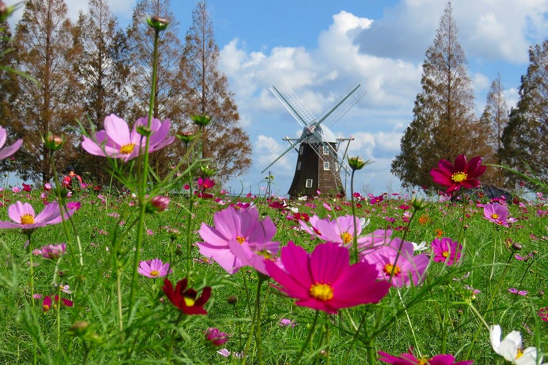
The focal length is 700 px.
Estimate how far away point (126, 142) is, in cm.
59.2
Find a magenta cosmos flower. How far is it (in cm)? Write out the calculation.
Pixel: (326, 278)
Edge pixels: (266, 265), (387, 290)
Span in the image = sqrt((387 - 266)^2 + (290 - 265)^2) = 124 px
True span: about 8.6 cm
Distance = focal length * true span / span in the image = 700 * 8.6 / 124 = 48.5 cm
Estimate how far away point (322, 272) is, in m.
0.495
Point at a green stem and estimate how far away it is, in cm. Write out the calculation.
Pixel: (145, 174)
Edge pixels: (130, 314), (157, 29)
Span in the image = sqrt((157 - 130)^2 + (314 - 29)^2) = 286 px
True span: about 20.2 cm
Distance = focal length * true span / span in the image = 700 * 20.2 / 286 = 49.4 cm
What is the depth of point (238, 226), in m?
0.563
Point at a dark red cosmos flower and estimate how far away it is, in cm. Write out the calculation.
Pixel: (458, 173)
Edge pixels: (432, 177), (486, 167)
Span in the image = sqrt((486 - 432)^2 + (177 - 167)^2) = 55 px
True span: about 6.4 cm
Distance = focal length * true span / span in the image = 700 * 6.4 / 55 = 81.5 cm
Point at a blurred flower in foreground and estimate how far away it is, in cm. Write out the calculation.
Pixel: (421, 360)
Edge pixels: (380, 358), (473, 362)
Span in the image = sqrt((473 - 380)^2 + (362 - 358)^2) = 93 px
True span: about 7.1 cm
Distance = focal length * true span / span in the image = 700 * 7.1 / 93 = 53.4 cm
